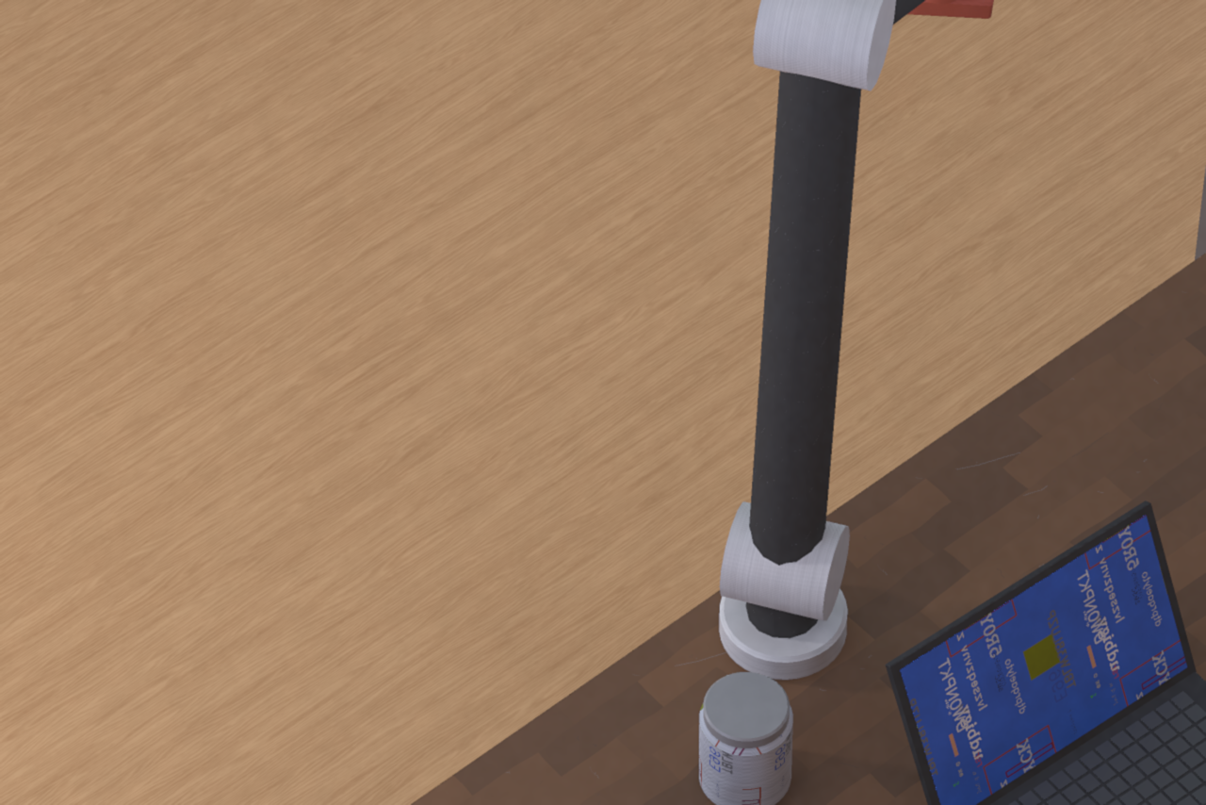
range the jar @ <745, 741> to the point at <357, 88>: 6 ft
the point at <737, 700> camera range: 16 ft
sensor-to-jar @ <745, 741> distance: 16 ft
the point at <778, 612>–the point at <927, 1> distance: 2 ft
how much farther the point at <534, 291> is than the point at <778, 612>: 4 ft
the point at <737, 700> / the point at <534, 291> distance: 5 ft
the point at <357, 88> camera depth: 21 ft
